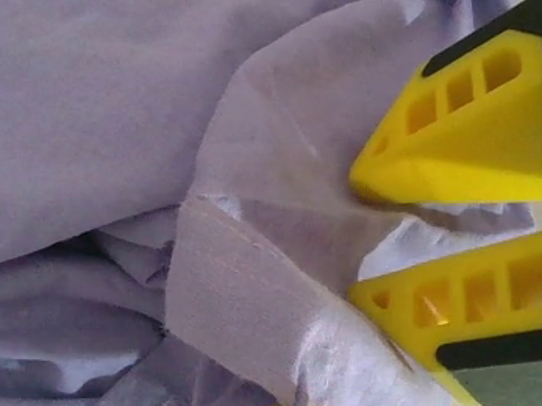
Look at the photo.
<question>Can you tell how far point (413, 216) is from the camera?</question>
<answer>That's 6.8 in.</answer>
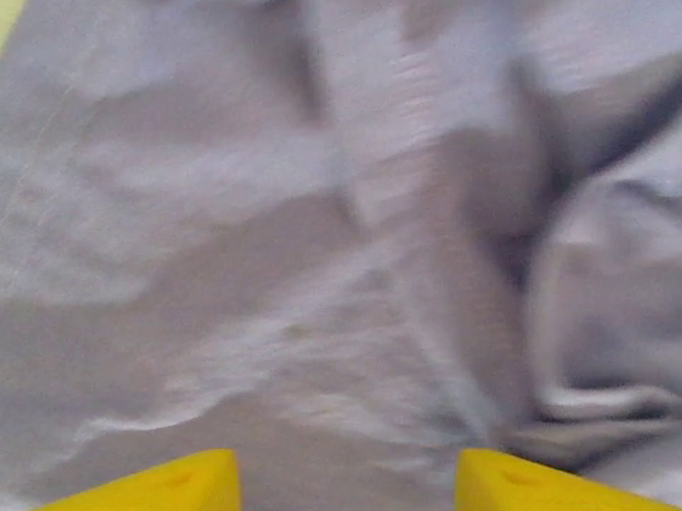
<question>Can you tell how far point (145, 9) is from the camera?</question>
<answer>That's 4.5 in.</answer>
